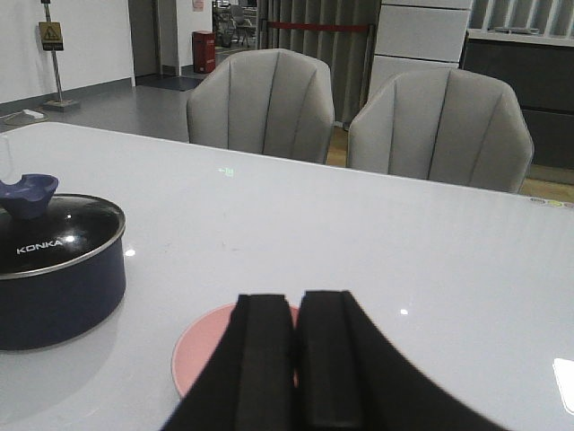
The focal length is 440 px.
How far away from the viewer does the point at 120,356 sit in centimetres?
42.0

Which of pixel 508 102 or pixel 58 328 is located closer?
pixel 58 328

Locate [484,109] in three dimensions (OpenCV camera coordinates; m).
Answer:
(0.563, -0.267, 1.250)

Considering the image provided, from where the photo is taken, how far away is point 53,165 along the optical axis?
856 millimetres

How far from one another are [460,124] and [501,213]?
575 mm

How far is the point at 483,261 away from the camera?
625 mm

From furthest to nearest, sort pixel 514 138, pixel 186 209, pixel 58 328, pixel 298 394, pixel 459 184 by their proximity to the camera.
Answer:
pixel 459 184, pixel 514 138, pixel 186 209, pixel 58 328, pixel 298 394

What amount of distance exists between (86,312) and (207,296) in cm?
13.1

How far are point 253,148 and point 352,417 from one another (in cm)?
147.7

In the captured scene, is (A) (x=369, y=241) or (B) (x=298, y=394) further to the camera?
(A) (x=369, y=241)

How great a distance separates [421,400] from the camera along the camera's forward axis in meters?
0.071

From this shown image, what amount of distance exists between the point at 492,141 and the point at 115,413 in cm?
117.0

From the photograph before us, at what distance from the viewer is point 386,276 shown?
0.574 m

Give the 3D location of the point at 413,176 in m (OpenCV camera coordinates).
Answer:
(0.397, -0.089, 1.365)

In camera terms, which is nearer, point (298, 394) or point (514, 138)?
point (298, 394)

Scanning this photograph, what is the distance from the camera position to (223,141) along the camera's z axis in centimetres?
150.8

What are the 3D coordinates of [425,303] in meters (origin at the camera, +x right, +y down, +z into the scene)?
(0.168, 0.117, 0.527)

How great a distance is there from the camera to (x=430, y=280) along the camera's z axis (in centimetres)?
57.2

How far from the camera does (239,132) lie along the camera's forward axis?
1.507 metres

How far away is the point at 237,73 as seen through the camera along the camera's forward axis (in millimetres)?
1467

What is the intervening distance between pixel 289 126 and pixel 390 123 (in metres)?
0.328

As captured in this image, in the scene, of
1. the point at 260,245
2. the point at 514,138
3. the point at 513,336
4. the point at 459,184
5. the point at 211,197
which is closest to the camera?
the point at 513,336

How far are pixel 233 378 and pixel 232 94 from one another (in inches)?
57.54
